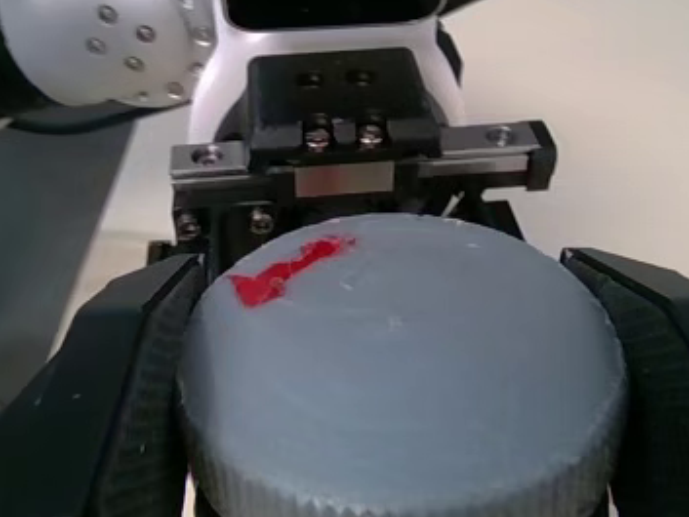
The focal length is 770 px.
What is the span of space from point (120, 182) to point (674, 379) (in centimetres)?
37.5

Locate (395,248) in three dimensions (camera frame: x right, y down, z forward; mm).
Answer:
(6, -1, 95)

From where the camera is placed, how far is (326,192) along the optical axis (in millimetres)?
148

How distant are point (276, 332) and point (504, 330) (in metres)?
0.024

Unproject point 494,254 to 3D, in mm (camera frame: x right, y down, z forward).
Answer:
(18, -1, 94)

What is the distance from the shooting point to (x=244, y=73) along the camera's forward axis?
0.162 m

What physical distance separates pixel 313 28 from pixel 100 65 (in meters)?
0.116

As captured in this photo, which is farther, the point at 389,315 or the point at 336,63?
the point at 336,63

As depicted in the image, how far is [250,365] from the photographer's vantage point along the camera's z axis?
0.261ft

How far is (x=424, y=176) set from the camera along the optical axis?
15.1cm

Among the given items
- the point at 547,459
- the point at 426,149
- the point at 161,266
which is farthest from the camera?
the point at 426,149

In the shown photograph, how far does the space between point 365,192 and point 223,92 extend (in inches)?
1.61

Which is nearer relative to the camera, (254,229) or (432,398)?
(432,398)

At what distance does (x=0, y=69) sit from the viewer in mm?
253

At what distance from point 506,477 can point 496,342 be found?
15mm

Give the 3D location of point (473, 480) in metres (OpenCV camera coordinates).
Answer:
(0.011, 0.020, 0.070)

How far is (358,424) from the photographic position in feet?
0.238

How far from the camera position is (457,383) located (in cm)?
7.7

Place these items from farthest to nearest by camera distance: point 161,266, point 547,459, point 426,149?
point 426,149 → point 161,266 → point 547,459

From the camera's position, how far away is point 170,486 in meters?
0.081

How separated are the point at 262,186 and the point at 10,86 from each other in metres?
0.160

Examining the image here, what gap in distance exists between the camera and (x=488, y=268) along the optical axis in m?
0.092
